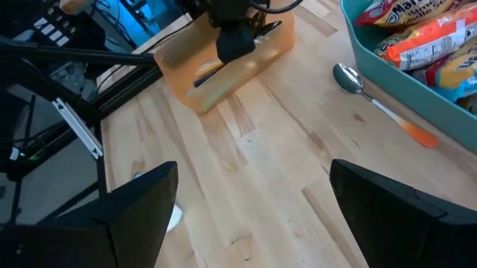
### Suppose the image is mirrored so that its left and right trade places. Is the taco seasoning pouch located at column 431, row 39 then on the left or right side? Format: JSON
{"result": "left"}

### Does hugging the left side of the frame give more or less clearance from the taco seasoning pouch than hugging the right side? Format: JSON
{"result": "more"}

